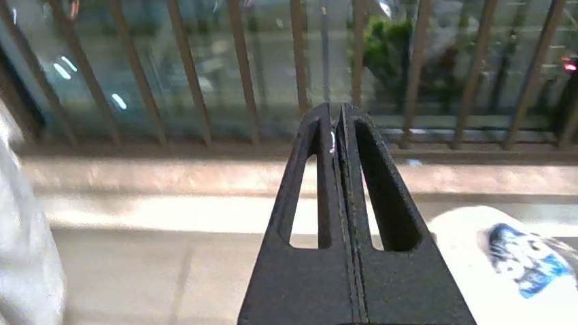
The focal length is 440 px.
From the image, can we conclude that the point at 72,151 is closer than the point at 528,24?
No

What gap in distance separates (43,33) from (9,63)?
14.3cm

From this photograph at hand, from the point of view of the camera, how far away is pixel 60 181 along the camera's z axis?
4.110 feet

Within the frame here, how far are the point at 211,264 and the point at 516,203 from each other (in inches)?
34.09

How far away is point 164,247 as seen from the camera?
1.35 metres

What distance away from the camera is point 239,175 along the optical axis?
1.20 m

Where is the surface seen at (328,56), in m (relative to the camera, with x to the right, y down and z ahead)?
(0.092, -0.255, 1.042)

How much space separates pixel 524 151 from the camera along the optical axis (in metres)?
1.12

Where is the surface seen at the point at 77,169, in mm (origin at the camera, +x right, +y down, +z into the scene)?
(-604, 19, 1267)

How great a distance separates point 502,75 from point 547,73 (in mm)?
102

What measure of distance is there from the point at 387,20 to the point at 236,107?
1.508 ft

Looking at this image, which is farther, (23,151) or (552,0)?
(23,151)

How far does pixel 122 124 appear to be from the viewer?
1282 millimetres

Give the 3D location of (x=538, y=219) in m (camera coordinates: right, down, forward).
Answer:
(0.696, 0.158, 1.229)

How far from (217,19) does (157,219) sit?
2.263 ft

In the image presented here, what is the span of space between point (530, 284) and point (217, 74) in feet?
2.69

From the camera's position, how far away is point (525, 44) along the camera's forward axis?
96.9cm

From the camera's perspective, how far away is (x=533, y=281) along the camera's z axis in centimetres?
77.4

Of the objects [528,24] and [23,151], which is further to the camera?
[23,151]

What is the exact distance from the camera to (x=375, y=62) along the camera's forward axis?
104.2 centimetres

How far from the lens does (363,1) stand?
3.013ft
